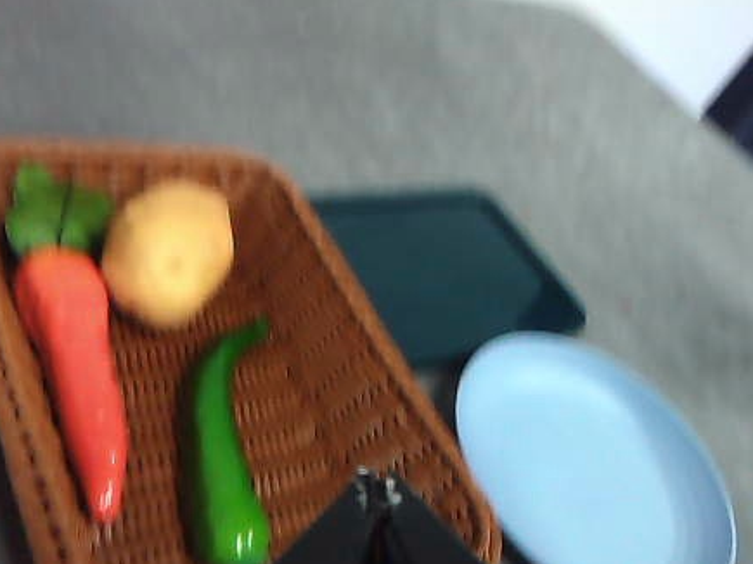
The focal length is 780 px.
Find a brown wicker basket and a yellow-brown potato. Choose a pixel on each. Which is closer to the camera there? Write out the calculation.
Brown wicker basket: at (4, 426), depth ≈ 29.9 cm
Yellow-brown potato: at (170, 251), depth ≈ 38.1 cm
Comparison: 29.9 < 38.1
Answer: brown wicker basket
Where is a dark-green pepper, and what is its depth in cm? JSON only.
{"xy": [218, 462], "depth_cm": 34.4}
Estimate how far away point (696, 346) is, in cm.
65.9
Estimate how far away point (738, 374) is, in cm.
65.8
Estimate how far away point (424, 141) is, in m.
0.688
